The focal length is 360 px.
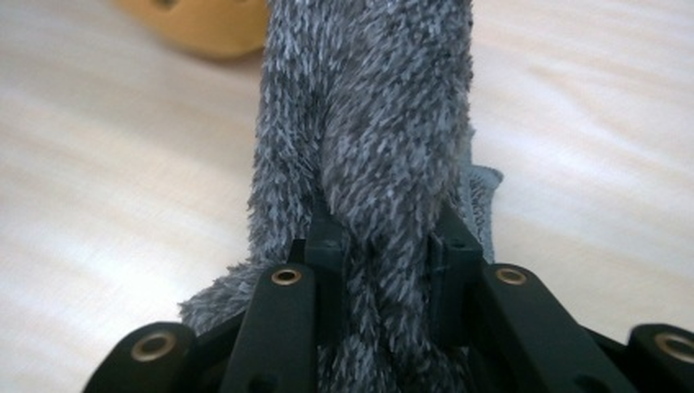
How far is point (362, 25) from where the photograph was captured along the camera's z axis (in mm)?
74

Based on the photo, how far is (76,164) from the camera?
158mm

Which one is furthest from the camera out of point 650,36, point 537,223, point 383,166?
point 650,36

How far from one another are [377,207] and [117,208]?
0.431ft

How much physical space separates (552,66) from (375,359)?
6.13 inches

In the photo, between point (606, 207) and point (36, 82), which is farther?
point (36, 82)

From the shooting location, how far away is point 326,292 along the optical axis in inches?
2.86

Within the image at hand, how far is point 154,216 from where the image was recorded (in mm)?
150

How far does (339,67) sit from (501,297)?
0.057 m

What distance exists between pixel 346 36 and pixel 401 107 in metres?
0.020

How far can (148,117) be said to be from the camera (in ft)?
0.534

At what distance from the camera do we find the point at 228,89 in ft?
0.542

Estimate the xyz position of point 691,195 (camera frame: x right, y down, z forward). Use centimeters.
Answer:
(14.1, 0.0, 14.5)

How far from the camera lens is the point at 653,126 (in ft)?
0.502

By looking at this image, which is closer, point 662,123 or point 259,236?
point 259,236

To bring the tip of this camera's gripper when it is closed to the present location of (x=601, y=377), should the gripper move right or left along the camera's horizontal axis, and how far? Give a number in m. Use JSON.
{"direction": "right", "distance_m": 0.024}

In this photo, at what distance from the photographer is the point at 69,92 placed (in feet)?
0.551

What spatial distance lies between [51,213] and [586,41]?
25.3 centimetres

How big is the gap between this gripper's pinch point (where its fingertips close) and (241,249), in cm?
6.3

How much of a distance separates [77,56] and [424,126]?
0.613 ft

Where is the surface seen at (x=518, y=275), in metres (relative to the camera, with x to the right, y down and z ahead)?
(0.034, 0.016, 0.070)

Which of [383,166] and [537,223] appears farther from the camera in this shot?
[537,223]

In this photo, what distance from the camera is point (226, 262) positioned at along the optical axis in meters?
0.144

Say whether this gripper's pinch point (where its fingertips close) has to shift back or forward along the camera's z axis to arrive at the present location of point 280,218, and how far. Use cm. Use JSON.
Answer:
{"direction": "back", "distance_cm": 2.6}

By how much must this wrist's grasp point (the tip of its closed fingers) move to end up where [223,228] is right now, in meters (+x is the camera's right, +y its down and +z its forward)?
(-0.060, 0.007, 0.035)

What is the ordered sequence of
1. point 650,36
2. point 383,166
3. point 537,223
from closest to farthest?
point 383,166 < point 537,223 < point 650,36

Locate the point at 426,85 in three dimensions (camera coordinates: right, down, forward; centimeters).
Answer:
(1.6, -2.3, 7.3)
